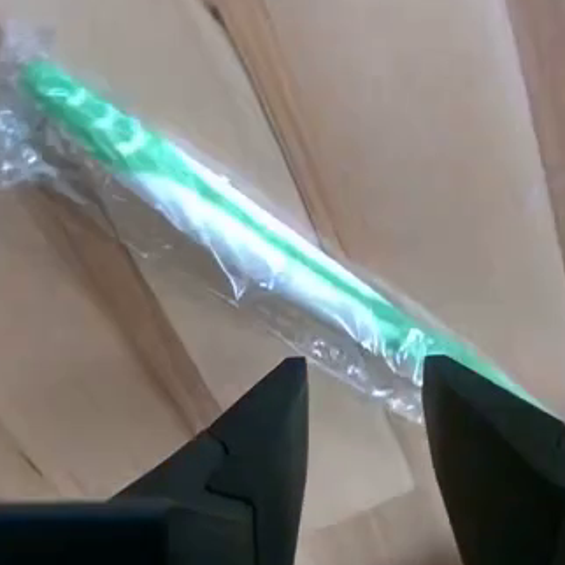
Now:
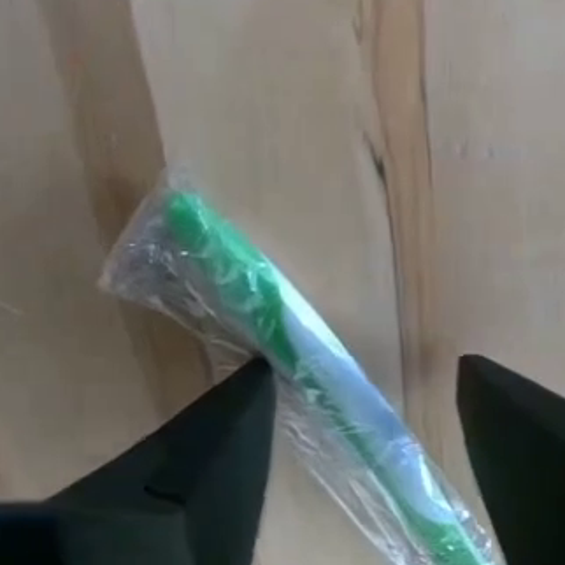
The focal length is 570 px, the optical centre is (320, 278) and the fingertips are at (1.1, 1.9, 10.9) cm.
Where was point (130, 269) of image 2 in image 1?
[13, 158]
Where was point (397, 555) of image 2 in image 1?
[360, 378]
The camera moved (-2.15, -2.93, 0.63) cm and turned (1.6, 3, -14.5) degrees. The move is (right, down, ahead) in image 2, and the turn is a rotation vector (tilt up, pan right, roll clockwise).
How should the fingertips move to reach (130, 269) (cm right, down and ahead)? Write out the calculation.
In image 1: (13, 158)
Lens distortion: small
Without the rotation = (13, 158) rotated by (-1.6, -3, 14.5) degrees = (15, 93)
Parallax in y = 93 - 269 = -176 px
Pixels from centre = 93 - 278 = -185 px
Depth = (focal length × move down - pixels from centre × move ahead) / parallax = (570 × (-2.93) - (-185) × 0.63) / (-176) = (-1670.1 - (-116.55)) / (-176) = -1553.55 / (-176) = 8.8 cm
Right of the camera = (x - centre x) × depth / focal length = (130 - 320) × 8.8 / 570 = -2.9 cm
Down from the camera = (y - centre y) × depth / focal length = (269 - 278) × 8.8 / 570 = -0.1 cm
Offset = (right, down, depth) - fingertips = (-2.9, -0.1, 8.8) - (1.1, 1.9, 10.9) = (-4.0, -2.0, -2.1) cm
Between the fingers? no
